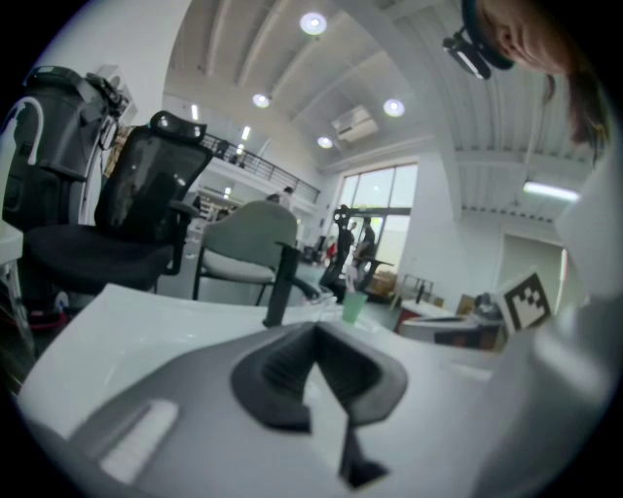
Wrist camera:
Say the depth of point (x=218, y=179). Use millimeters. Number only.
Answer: 4409
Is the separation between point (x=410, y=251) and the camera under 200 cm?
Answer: nope
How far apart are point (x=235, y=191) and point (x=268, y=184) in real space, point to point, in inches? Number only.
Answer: 49.2
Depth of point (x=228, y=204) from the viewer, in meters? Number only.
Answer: 4.791
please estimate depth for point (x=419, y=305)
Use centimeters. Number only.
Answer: 102.3
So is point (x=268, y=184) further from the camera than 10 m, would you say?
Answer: nope
